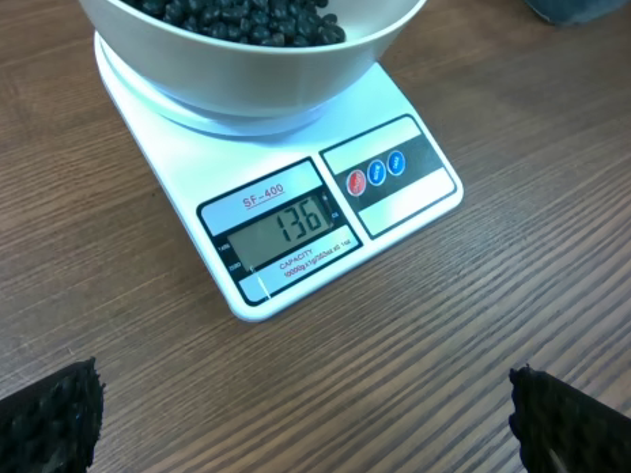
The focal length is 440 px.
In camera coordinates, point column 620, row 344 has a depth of 26.4cm.
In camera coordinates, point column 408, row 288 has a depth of 24.6cm.
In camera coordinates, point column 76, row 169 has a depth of 23.0cm.
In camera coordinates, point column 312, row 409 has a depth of 21.1cm.
